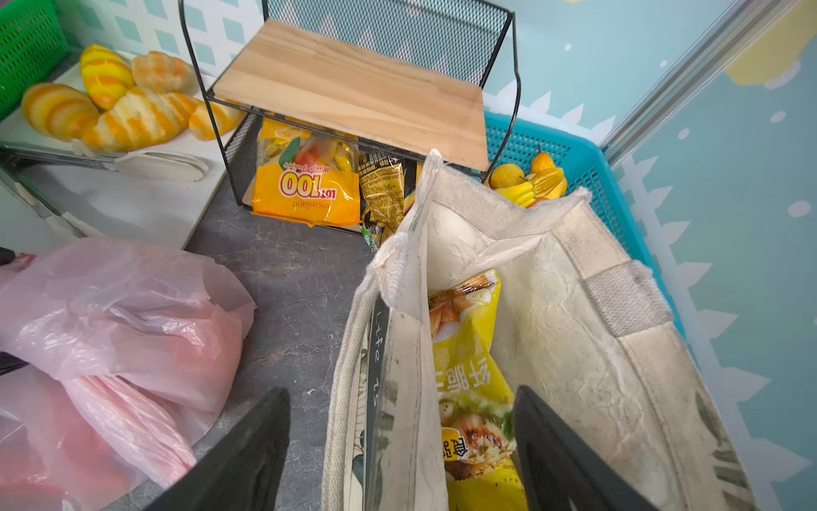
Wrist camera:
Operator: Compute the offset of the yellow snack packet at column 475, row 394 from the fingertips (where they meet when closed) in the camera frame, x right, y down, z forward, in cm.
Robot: (5.1, 4.5, 10.0)
